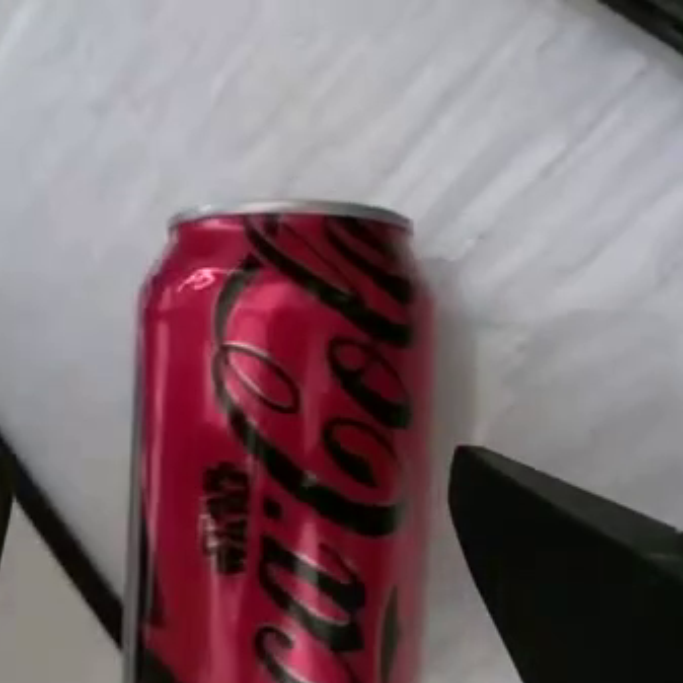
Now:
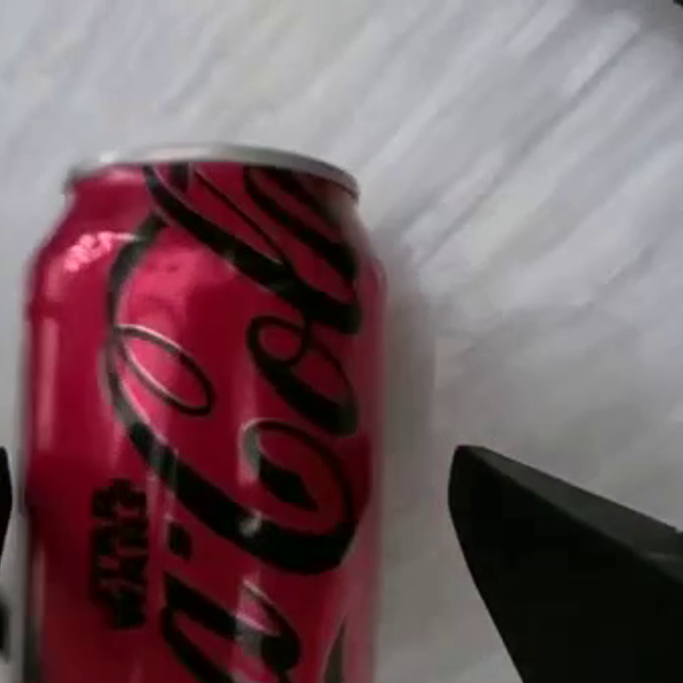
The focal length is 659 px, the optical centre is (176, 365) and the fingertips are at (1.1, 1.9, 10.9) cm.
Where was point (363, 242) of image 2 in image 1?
[415, 270]
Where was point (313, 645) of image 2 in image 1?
[375, 592]
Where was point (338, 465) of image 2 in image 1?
[397, 453]
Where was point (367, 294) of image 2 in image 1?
[419, 315]
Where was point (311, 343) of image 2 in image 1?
[375, 357]
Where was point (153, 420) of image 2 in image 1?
[251, 417]
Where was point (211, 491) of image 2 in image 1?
[298, 472]
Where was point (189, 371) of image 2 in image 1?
[281, 379]
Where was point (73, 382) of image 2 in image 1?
[185, 386]
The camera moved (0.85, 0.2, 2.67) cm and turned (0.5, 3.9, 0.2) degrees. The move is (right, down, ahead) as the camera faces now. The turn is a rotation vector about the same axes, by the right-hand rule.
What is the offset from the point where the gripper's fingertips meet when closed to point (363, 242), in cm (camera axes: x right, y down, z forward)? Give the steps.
Match in image 1: (415, 270)
Lens distortion: small
Without the rotation = (415, 270) rotated by (-0.5, -3.9, -0.2) degrees = (365, 277)
Parallax in y = 277 - 242 = 35 px
Pixels from centre = 277 - 365 = -88 px
Depth = (focal length · move down - pixels from centre · move ahead) / parallax = (659 · 0.2 - (-88) · 2.67) / 35 = (131.8 - (-234.96)) / 35 = 366.76 / 35 = 10.5 cm
Right of the camera = (x - centre x) · depth / focal length = (363 - 176) · 10.5 / 659 = 3.0 cm
Down from the camera = (y - centre y) · depth / focal length = (242 - 365) · 10.5 / 659 = -2.0 cm
Offset = (right, down, depth) - fingertips = (3.0, -2.0, 10.5) - (1.1, 1.9, 10.9) = (1.9, -3.9, -0.4) cm
Between the fingers? no
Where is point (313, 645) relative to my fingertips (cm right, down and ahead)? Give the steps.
Match in image 1: (375, 592)
Lens distortion: small
Without the rotation = (375, 592) rotated by (-0.5, -3.9, -0.2) degrees = (328, 594)
Parallax in y = 594 - 645 = -51 px
Pixels from centre = 594 - 365 = 229 px
Depth = (focal length · move down - pixels from centre · move ahead) / parallax = (659 · 0.2 - 229 · 2.67) / (-51) = (131.8 - 611.43) / (-51) = -479.63 / (-51) = 9.4 cm
Right of the camera = (x - centre x) · depth / focal length = (313 - 176) · 9.4 / 659 = 2.0 cm
Down from the camera = (y - centre y) · depth / focal length = (645 - 365) · 9.4 / 659 = 4.0 cm
Offset = (right, down, depth) - fingertips = (2.0, 4.0, 9.4) - (1.1, 1.9, 10.9) = (0.9, 2.1, -1.5) cm
Between the fingers? maybe
